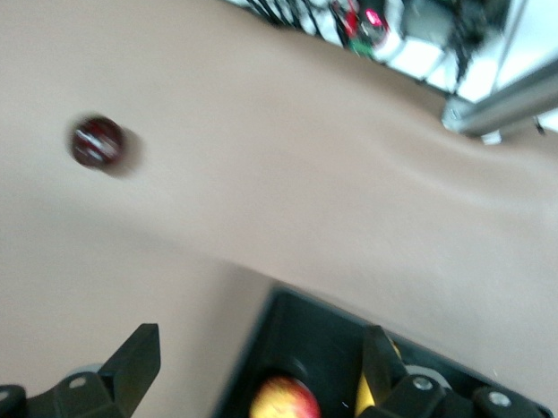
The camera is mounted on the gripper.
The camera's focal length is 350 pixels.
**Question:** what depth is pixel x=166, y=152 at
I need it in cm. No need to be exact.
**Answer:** 43 cm

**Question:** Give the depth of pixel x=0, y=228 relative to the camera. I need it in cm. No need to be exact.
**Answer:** 42 cm

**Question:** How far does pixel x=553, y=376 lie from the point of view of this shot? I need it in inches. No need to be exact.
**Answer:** 18 in

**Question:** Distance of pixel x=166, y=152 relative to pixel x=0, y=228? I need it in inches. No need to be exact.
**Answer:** 9 in

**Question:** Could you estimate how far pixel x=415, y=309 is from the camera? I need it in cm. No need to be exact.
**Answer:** 44 cm

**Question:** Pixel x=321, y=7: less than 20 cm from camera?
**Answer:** No

